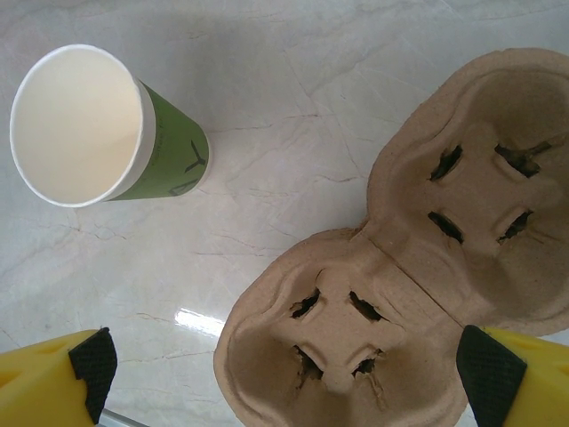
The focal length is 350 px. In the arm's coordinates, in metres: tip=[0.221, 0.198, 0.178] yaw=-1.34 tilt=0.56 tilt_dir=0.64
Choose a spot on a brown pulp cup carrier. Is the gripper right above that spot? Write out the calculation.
Brown pulp cup carrier: pixel (400, 267)
Going straight down, the gripper lands at: (330, 287)
Error right in the image ~ 0.034 m
Error up in the image ~ 0.016 m
Image right, in the arm's axes = (cos(yaw), sin(yaw)) = (cos(-1.34), sin(-1.34)) = (0.229, -0.973)
Image up, in the arm's axes = (-sin(yaw), cos(yaw)) = (0.973, 0.229)
Move = error right * image right + error up * image up = 0.034 * (0.229, -0.973) + 0.016 * (0.973, 0.229) = (0.023, -0.029) m
Target = tip + move = (0.221, 0.198) + (0.023, -0.029) = (0.244, 0.169) m
Distance to move = sqrt(0.023**2 + (-0.029)**2) = 0.037 m
Lined up (within 0.02 m)? 0.037 >= 0.02, so no
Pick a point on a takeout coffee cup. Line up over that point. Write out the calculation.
Takeout coffee cup: pixel (98, 124)
Going straight down, the gripper lands at: (330, 287)
Error right in the image ~ -0.150 m
Error up in the image ~ 0.103 m
Image right, in the arm's axes = (cos(yaw), sin(yaw)) = (cos(-1.34), sin(-1.34)) = (0.229, -0.973)
Image up, in the arm's axes = (-sin(yaw), cos(yaw)) = (0.973, 0.229)
Move = error right * image right + error up * image up = -0.150 * (0.229, -0.973) + 0.103 * (0.973, 0.229) = (0.066, 0.170) m
Target = tip + move = (0.221, 0.198) + (0.066, 0.170) = (0.287, 0.368) m
Distance to move = sqrt(0.066**2 + 0.170**2) = 0.182 m
Lined up before the move (within 0.02 m)? 0.182 >= 0.02, so no
